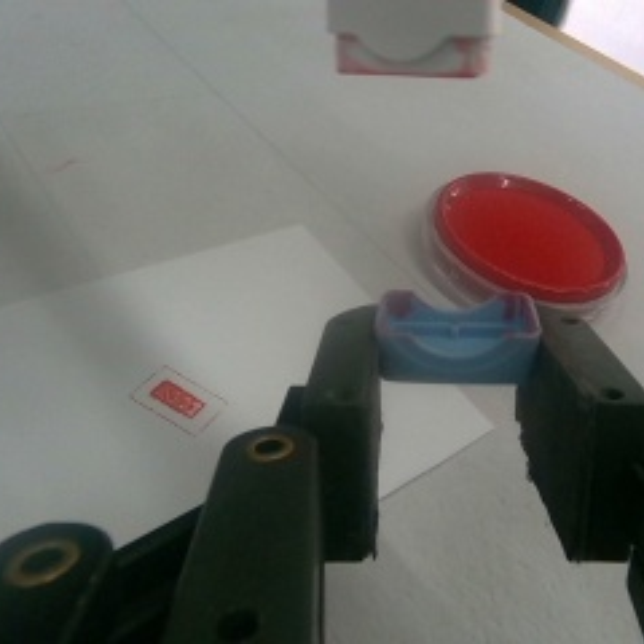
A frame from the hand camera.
Input: From the camera, how far is the white sheet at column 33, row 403? Use cm. Reply in plain English.
Output: 14.3 cm.
Input: What's the overall length of the shallow blue cap? Use cm. Reply in plain English.
Output: Estimated 2.2 cm.
Input: Let's figure out how wide the shallow blue cap is. Use cm. Reply in plain English.
Output: 1.0 cm wide.
Input: What distance separates the shallow blue cap at column 454, row 334 from the white sheet? Use cm. Reply in plain English.
Output: Approximately 11.8 cm.
